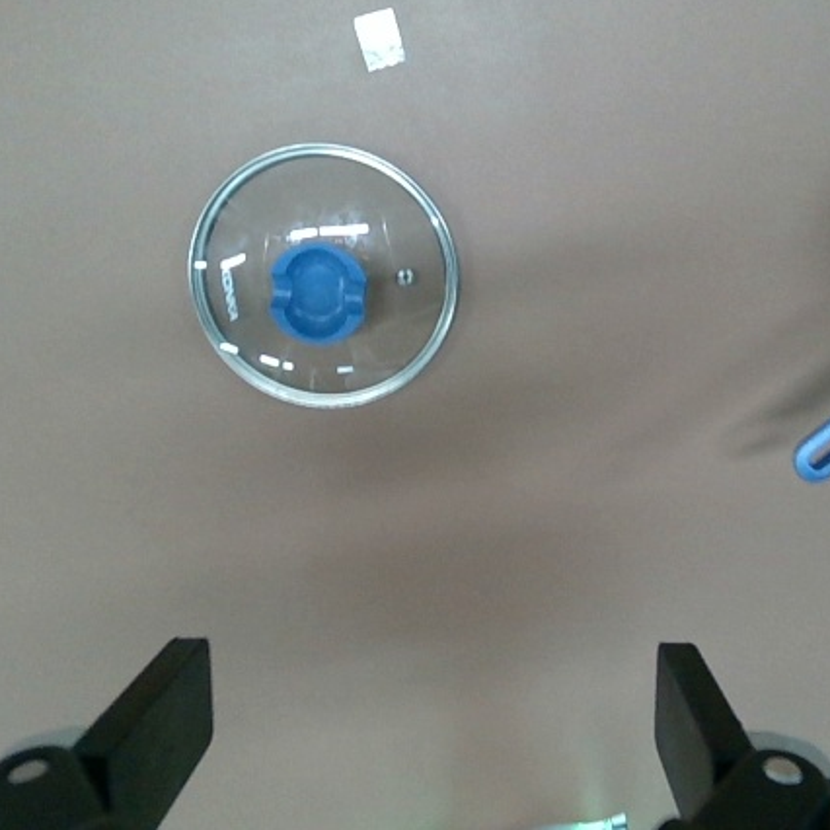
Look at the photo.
### Looking at the picture, what's the actual width of the lid, in m? Tell me briefly.
About 0.171 meters across.

### How distant is the blue knob located at (316, 308) from the lid located at (320, 250), in m? Tell me briefly.
Approximately 0.035 meters.

### Would you say the blue knob is wider than 0.08 meters?
No

